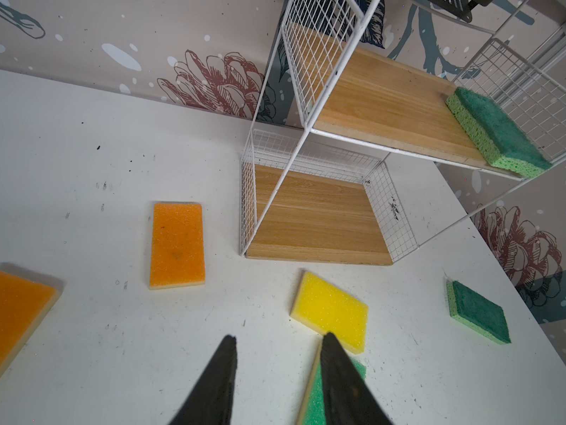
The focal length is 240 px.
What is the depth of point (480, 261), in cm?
58.7
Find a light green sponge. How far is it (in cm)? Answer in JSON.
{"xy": [309, 412], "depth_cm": 28.0}
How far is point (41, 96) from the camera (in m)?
0.409
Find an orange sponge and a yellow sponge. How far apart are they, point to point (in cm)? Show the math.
Orange sponge: pixel (177, 264), depth ≈ 31.9 cm
Yellow sponge: pixel (325, 309), depth ≈ 35.9 cm
Offset across the image ≈ 21.8 cm
Depth offset = 35.9 - 31.9 = 4.0 cm
Distance = sqrt(offset across the image^2 + depth offset^2) = sqrt(21.8^2 + 4.0^2) = 22.2 cm
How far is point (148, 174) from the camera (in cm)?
40.0
